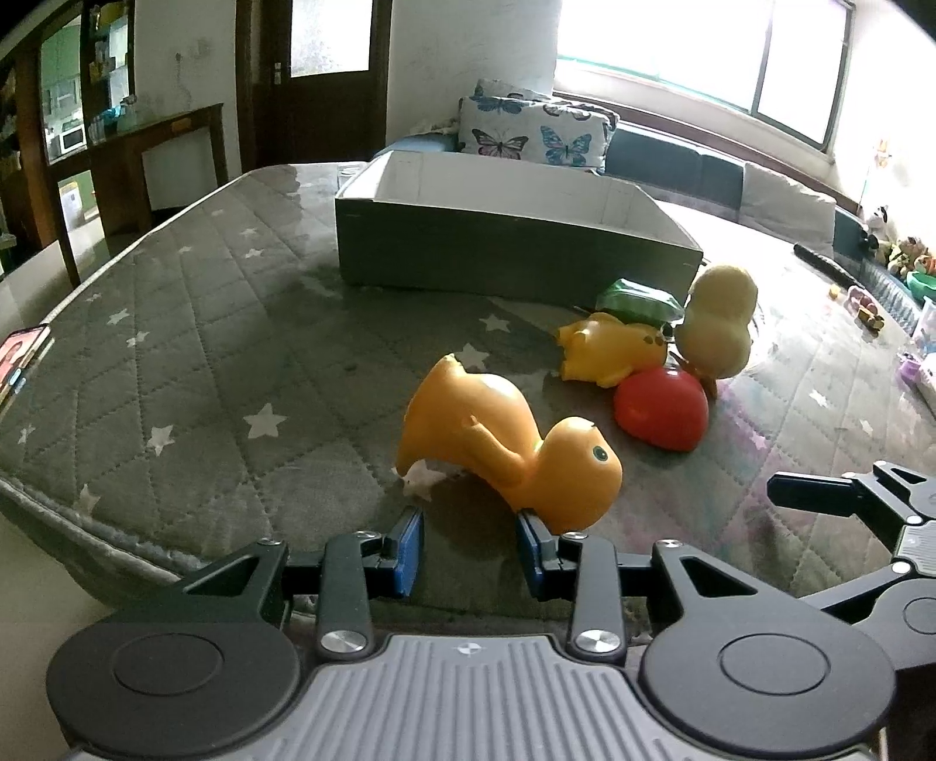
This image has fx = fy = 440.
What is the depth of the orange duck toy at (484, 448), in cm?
16.9
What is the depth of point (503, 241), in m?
0.290
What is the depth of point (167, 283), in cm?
32.3
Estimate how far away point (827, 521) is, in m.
0.191
